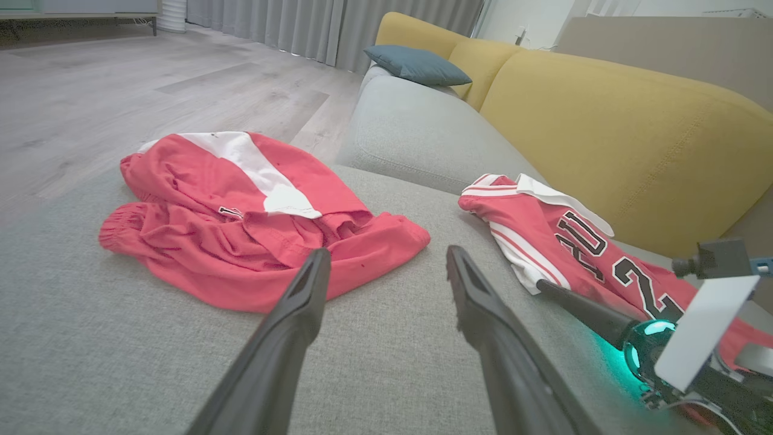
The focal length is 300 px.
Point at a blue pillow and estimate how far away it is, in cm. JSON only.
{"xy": [417, 65], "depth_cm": 154.8}
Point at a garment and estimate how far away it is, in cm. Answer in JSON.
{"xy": [240, 249], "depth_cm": 20.6}
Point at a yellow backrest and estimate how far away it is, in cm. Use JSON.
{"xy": [645, 141], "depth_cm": 60.0}
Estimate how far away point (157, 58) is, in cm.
178.6
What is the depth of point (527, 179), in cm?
39.2
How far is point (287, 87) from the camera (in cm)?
209.8
